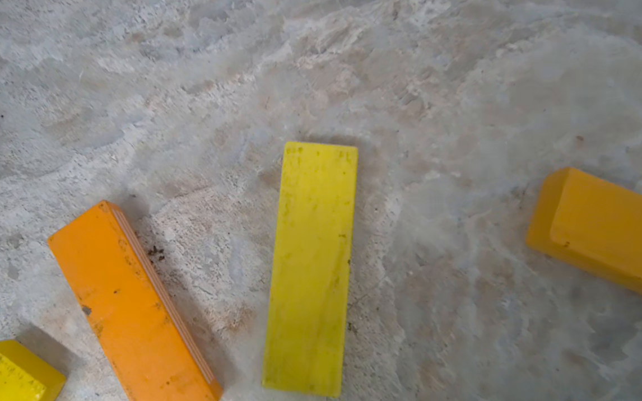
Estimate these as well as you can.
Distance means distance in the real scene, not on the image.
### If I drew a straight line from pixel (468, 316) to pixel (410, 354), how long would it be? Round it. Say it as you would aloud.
three centimetres

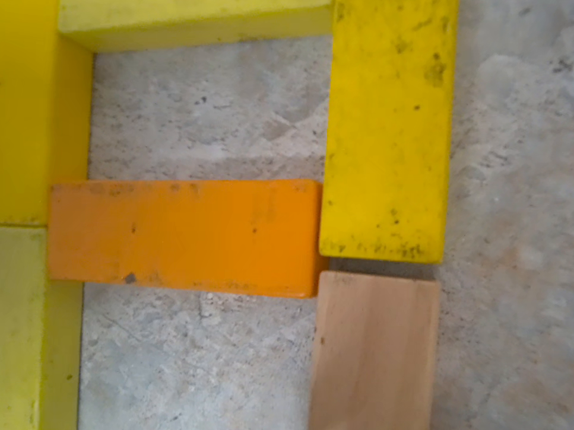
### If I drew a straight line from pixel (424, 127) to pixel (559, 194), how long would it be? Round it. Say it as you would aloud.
four centimetres

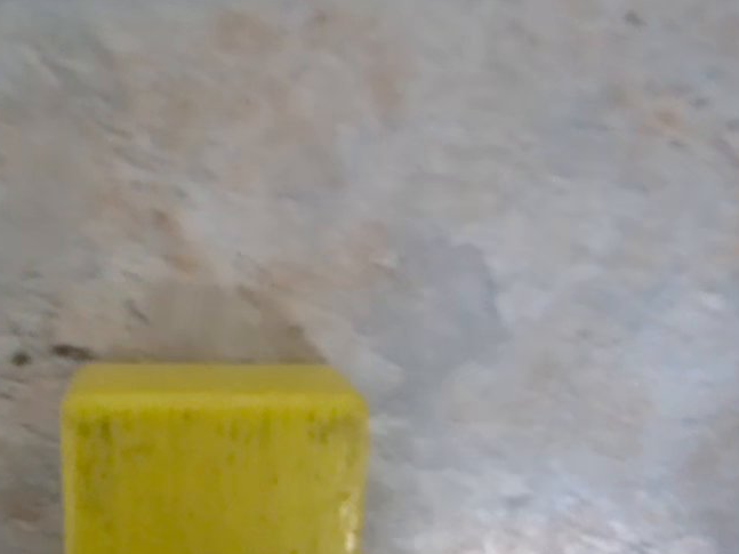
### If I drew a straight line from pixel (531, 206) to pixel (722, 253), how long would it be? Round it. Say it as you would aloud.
two centimetres

